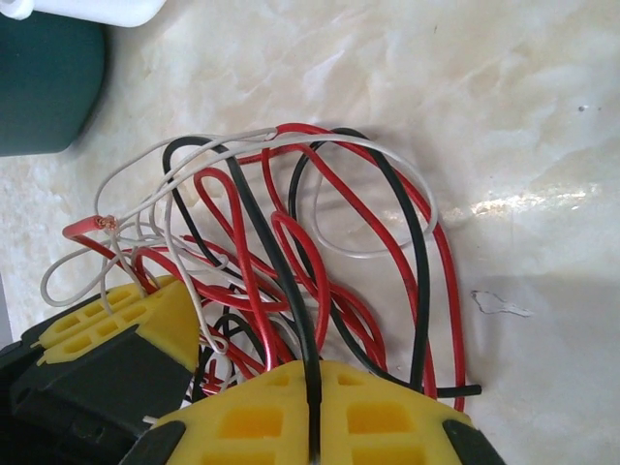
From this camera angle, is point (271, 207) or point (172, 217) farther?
point (172, 217)

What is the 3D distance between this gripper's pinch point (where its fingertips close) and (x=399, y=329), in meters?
0.057

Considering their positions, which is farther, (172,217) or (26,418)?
(172,217)

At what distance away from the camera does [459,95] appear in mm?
116

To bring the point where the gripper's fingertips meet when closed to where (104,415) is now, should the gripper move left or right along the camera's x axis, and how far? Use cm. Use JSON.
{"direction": "left", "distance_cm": 8.1}

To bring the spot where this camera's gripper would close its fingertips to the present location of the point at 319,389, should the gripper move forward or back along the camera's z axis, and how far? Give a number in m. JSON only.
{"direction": "back", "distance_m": 0.019}

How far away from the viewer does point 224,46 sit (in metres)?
0.181

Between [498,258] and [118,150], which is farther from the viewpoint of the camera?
[118,150]

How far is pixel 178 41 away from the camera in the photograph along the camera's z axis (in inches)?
7.99

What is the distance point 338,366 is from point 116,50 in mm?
257

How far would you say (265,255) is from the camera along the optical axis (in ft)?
0.594

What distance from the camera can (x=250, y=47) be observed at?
17.0 cm

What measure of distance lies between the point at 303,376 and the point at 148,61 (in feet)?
0.715

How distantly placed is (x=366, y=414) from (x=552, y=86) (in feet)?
0.315

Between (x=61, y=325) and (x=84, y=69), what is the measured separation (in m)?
0.162

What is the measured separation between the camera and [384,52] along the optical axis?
130mm

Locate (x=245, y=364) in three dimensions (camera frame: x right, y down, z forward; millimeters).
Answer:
(-32, 63, 187)

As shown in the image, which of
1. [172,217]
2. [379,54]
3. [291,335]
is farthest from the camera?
[172,217]

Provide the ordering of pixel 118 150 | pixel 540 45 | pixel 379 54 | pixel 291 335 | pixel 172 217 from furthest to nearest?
pixel 118 150, pixel 172 217, pixel 291 335, pixel 379 54, pixel 540 45

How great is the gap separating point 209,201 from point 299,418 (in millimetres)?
146

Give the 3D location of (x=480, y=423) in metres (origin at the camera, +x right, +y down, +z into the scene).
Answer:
(0.056, 0.062, 0.125)

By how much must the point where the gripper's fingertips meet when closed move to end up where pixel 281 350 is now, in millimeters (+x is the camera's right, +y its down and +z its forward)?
(-14, 17, 82)

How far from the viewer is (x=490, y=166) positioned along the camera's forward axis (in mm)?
113

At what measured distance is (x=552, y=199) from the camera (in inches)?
4.11

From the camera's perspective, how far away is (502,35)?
0.351 feet

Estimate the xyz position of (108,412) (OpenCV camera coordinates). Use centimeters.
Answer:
(-7.9, 6.9, 14.7)

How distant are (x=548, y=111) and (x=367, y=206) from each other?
0.207ft
